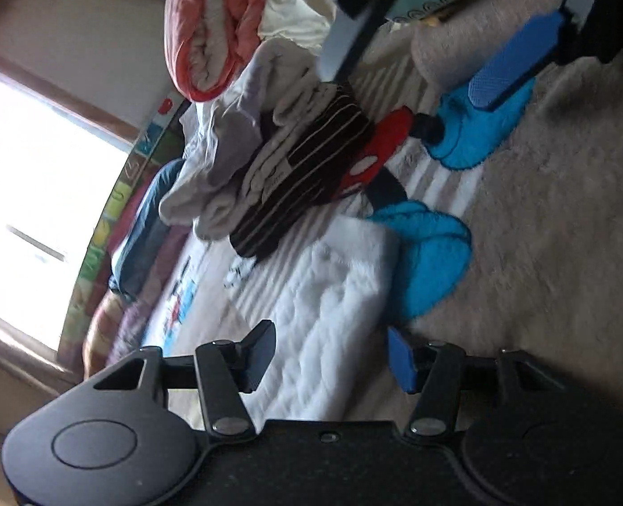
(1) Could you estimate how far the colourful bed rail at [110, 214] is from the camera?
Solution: Roughly 138.2 cm.
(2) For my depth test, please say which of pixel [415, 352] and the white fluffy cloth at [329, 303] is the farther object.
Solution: The white fluffy cloth at [329, 303] is further away.
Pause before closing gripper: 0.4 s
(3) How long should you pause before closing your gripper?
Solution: 0.4 s
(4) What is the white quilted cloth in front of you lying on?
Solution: A grey-brown blanket
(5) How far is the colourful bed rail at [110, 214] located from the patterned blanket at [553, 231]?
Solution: ~167.1 cm
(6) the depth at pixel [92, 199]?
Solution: Approximately 145.3 cm.
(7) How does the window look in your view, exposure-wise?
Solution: Overexposed, almost pure white
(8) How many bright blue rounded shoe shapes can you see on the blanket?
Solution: Two
